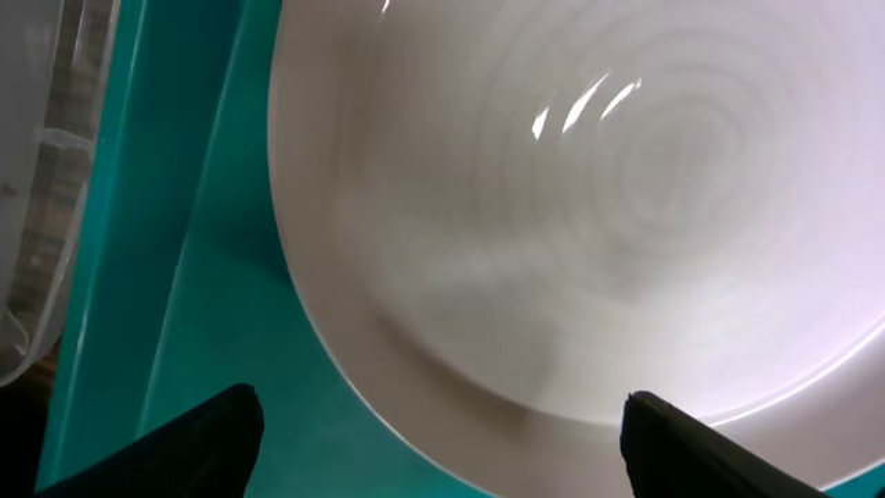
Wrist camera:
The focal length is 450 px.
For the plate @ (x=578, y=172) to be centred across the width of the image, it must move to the left.
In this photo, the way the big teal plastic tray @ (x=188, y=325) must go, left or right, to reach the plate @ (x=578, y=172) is right.
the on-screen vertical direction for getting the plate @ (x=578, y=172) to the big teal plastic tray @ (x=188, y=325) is down
